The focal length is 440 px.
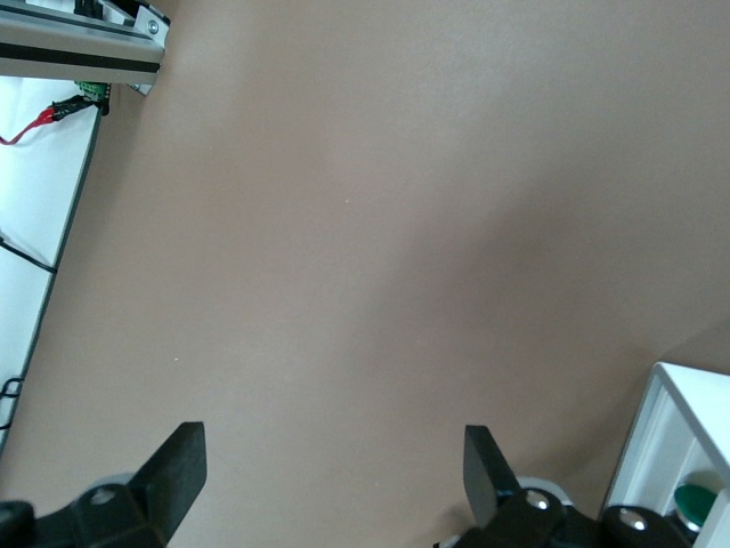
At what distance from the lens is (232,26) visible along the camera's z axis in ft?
1.34

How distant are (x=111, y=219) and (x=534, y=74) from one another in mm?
481

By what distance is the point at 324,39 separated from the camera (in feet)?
1.28

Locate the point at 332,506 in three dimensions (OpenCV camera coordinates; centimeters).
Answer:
(-4.8, 31.1, 59.2)

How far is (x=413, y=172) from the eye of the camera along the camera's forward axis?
412 millimetres

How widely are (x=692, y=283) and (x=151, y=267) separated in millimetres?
566

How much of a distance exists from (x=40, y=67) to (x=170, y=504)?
1.159 ft

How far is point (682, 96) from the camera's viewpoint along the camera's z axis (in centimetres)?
33.8

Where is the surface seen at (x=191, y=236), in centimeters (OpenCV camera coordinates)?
(-20.1, -4.4, 50.0)

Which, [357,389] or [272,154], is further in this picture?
[357,389]

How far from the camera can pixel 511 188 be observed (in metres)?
0.39

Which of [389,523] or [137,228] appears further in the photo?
[389,523]

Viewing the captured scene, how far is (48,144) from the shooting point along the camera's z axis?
501 mm

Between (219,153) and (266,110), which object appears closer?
(266,110)

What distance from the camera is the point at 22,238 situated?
21.64 inches

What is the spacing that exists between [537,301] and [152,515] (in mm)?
381

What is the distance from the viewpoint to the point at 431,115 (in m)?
0.39

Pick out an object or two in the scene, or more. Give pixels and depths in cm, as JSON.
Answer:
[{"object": "green cap", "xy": [694, 504], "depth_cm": 40.5}, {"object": "cabinet", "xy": [696, 417], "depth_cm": 33.1}]
